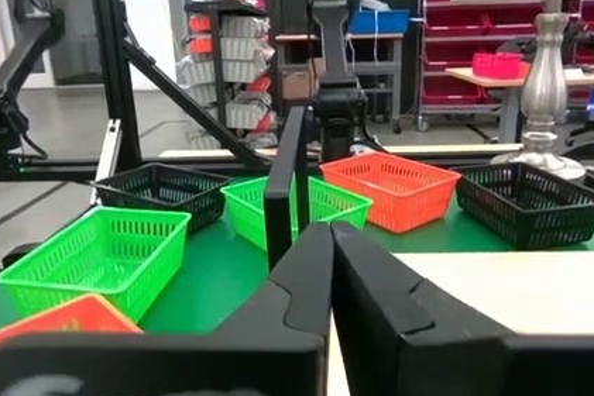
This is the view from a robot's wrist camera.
1. Would the green basket at column 113, row 257 be left of centre in a horizontally flipped copy of this image?
no
2. Compared with the spot now at the image centre, does the orange basket at column 408, row 199 slip out of the picture earlier or later when the camera turns right?
later
3. Someone directly in front of the camera, looking back at it, wants to face the orange basket at column 408, row 199. Should they turn right or left?
left
